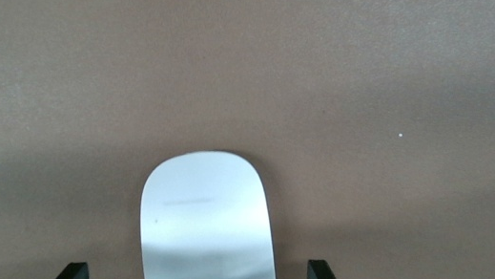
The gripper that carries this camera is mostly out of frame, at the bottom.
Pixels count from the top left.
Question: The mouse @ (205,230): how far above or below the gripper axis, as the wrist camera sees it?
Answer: Looks like 0.017 m up.

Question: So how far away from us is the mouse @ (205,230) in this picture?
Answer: Looks like 0.164 m.

